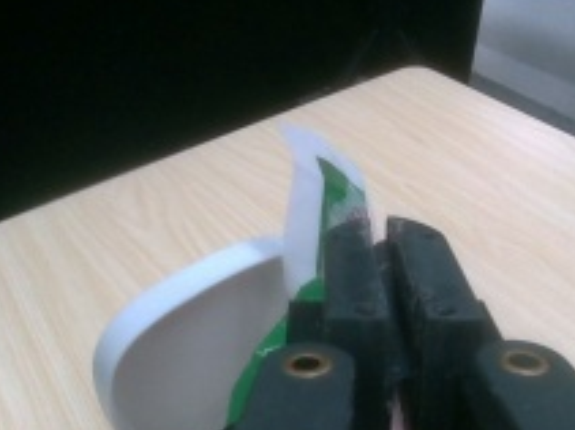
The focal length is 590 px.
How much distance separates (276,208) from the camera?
0.464 m

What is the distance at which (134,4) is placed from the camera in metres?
0.850

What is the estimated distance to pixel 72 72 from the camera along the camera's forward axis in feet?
2.761

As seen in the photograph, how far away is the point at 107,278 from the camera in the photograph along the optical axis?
416 millimetres

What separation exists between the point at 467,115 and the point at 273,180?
20.5cm

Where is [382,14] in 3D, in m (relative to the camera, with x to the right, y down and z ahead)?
(0.194, -0.404, 1.191)

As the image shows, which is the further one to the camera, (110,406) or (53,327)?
(53,327)

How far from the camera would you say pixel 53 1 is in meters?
0.783

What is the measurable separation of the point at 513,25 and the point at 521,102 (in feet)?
1.892

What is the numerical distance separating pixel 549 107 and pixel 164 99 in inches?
56.49

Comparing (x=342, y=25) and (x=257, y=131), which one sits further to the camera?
(x=342, y=25)

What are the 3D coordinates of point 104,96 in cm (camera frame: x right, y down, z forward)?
(-26.5, -17.3, 88.7)

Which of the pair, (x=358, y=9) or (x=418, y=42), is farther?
(x=418, y=42)

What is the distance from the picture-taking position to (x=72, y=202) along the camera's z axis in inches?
19.12

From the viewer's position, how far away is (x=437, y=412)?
7.7cm

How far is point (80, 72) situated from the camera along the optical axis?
849mm

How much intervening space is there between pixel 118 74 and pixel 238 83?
8.39 inches

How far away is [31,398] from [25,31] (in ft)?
1.912

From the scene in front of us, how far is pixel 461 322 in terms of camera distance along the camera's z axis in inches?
2.97

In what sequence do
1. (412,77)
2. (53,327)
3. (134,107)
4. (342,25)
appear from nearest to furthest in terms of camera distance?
(53,327), (412,77), (134,107), (342,25)

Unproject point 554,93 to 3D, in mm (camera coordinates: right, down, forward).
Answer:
(908, -412, 1960)

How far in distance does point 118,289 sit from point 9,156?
531 millimetres

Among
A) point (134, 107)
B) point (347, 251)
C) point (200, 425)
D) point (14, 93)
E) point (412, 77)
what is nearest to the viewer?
point (347, 251)
